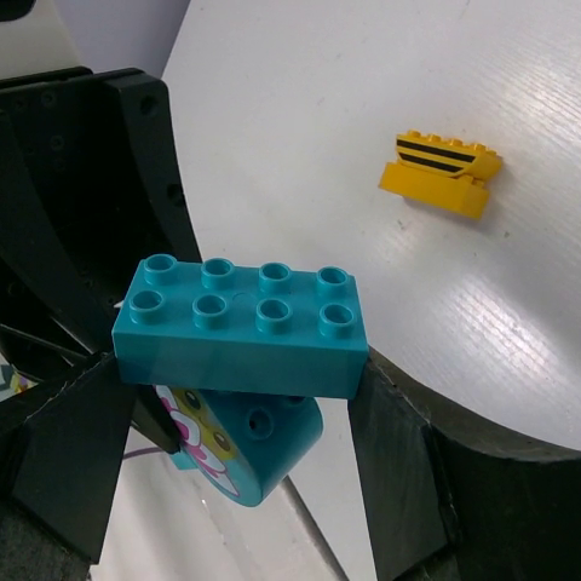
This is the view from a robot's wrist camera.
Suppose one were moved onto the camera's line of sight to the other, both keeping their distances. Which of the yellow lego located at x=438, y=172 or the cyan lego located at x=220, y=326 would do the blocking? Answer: the cyan lego
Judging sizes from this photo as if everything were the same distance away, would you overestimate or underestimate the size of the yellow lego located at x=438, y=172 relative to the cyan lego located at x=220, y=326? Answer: underestimate
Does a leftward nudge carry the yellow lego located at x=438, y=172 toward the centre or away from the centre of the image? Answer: toward the centre
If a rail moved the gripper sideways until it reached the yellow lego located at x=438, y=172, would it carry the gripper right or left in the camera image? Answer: right
